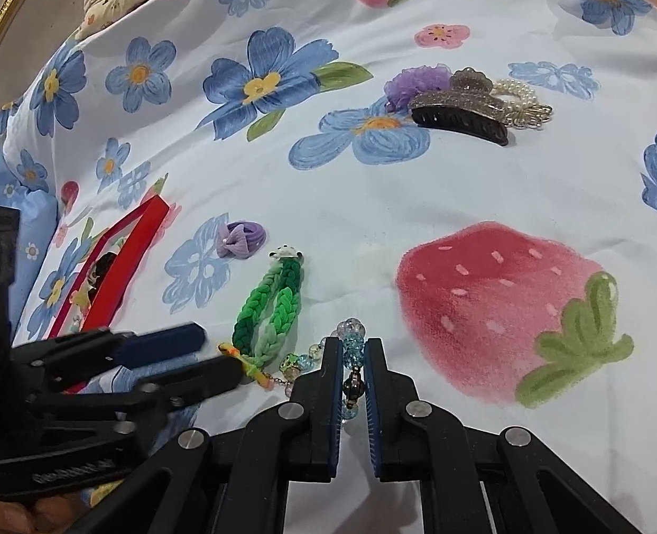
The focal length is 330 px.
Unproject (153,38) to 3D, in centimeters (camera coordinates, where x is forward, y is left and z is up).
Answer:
(47.2, 36.8, 46.2)

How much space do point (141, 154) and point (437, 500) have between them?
0.742 m

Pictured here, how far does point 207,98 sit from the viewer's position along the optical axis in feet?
1.799

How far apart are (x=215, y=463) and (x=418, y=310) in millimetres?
116

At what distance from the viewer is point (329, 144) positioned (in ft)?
0.951

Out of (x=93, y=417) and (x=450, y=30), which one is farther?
(x=450, y=30)

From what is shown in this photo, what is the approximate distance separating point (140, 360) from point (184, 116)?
1.865 ft

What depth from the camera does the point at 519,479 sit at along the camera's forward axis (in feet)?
0.167

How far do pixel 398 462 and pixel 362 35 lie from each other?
56.4 centimetres

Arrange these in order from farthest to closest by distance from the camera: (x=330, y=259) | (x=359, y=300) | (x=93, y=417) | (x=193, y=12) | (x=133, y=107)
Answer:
(x=133, y=107)
(x=193, y=12)
(x=330, y=259)
(x=359, y=300)
(x=93, y=417)

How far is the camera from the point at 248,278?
0.239 m

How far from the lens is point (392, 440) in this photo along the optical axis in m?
0.073

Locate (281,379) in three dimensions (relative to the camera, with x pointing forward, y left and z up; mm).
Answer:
(169, 26, -61)

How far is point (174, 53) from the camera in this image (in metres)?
0.499

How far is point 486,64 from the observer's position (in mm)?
304

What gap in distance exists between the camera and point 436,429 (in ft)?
0.233

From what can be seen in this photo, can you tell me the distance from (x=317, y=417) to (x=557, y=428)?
0.095 m

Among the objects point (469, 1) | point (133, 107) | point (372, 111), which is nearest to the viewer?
point (372, 111)

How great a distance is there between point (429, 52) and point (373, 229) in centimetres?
33.2

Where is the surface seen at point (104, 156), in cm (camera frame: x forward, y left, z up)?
(62.8, 55.5, 26.6)

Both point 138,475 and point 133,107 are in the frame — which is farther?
point 133,107

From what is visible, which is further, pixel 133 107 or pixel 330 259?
pixel 133 107

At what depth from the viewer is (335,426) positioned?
0.257 ft
